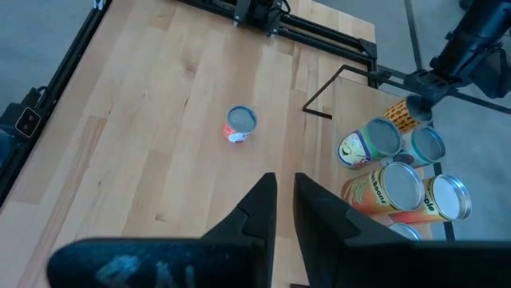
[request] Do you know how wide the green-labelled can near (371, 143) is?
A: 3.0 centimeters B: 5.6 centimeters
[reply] B
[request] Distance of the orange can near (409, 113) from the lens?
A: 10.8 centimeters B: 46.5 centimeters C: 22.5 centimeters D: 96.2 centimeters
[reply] B
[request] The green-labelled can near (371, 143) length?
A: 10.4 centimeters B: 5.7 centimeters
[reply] A
